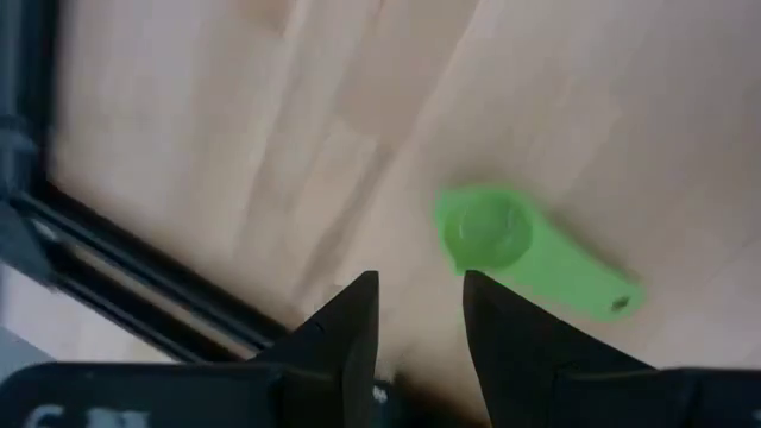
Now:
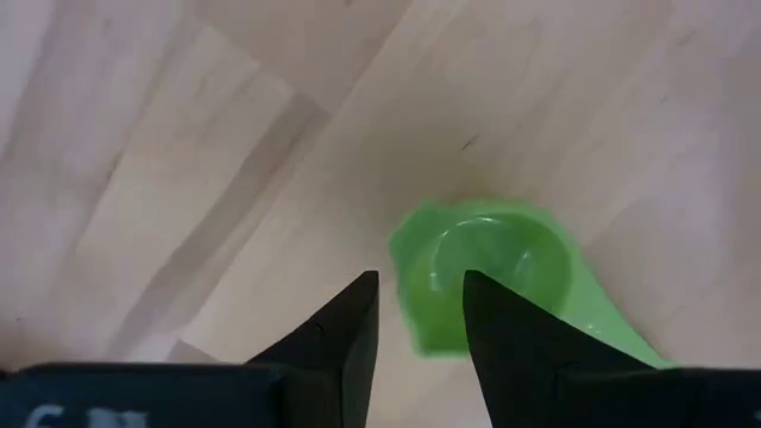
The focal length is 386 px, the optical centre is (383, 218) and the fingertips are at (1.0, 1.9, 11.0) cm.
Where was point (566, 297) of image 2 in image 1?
[528, 252]
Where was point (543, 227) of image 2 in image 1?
[517, 203]
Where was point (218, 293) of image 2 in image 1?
[350, 254]
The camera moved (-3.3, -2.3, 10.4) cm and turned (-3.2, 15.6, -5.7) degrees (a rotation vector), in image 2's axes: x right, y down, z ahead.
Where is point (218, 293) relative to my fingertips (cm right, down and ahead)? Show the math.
Same point in image 1: (350, 254)
Lens distortion: small
Corrected for the turn = (350, 254) rotated by (3.2, -15.6, 5.7) degrees = (237, 225)
Shift in y = 225 − 293 = -68 px
Pixels from centre = 225 − 218 = 7 px
Depth = (focal length × move down − pixels from centre × move ahead) / shift = (386 × (-2.3) − 7 × 10.4) / (-68) = (-887.8 − 72.8) / (-68) = -960.6 / (-68) = 14.1 cm
Right of the camera = (x − centre x) × depth / focal length = (218 − 383) × 14.1 / 386 = -6.0 cm
Down from the camera = (y − centre y) × depth / focal length = (293 − 218) × 14.1 / 386 = 2.7 cm
Offset = (right, down, depth) − fingertips = (-6.0, 2.7, 14.1) − (1.0, 1.9, 11.0) = (-7.0, 0.8, 3.1) cm
If I closed now, would that point be between the fingertips? no
